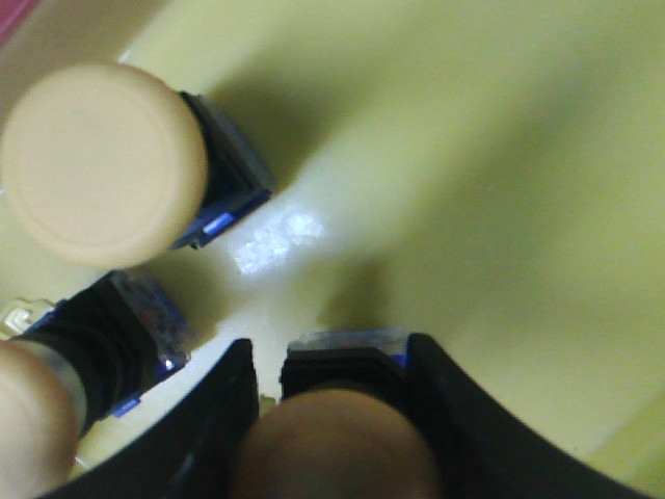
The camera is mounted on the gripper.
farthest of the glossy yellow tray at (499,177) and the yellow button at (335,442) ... glossy yellow tray
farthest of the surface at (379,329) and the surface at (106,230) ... surface at (379,329)
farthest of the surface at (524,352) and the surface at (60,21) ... surface at (524,352)
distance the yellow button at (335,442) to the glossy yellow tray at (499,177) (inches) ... 4.4
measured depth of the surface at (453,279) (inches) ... 6.6
